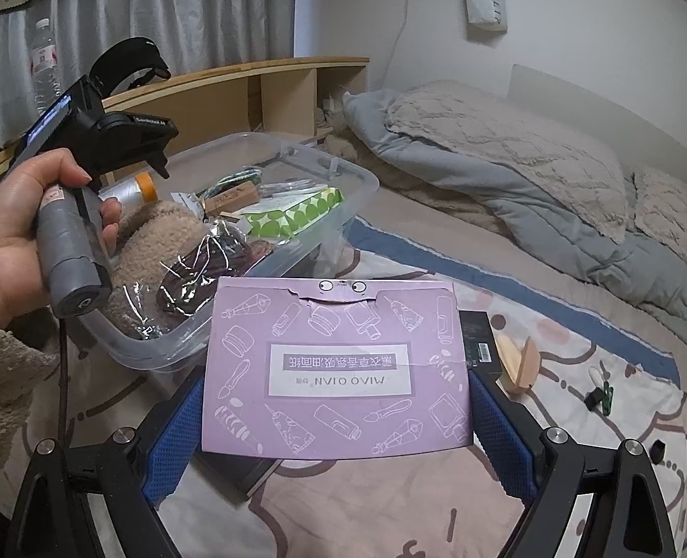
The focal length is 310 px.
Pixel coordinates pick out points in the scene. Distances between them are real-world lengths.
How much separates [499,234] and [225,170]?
606 millimetres

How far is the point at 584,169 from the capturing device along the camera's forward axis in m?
0.539

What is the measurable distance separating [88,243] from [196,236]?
16.9cm

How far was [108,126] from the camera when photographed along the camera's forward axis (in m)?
0.147

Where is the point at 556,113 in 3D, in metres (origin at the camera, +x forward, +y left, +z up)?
(0.776, -0.723, 0.564)

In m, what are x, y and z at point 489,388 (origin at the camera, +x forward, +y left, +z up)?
(0.096, -0.050, -0.038)

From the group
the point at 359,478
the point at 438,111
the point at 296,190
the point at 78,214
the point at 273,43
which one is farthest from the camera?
the point at 273,43

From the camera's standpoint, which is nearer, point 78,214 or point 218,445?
point 218,445

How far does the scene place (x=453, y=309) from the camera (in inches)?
4.64

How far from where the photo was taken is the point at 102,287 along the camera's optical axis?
11.9cm

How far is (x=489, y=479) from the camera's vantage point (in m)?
0.270

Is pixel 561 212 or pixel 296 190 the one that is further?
pixel 561 212

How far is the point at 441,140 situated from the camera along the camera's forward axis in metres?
0.684

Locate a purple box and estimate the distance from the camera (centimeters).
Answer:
[338,365], 10.6 centimeters

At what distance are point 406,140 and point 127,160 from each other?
0.667 metres

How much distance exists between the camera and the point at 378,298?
118 mm

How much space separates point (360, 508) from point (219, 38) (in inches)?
49.28

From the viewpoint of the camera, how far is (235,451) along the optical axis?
0.089m
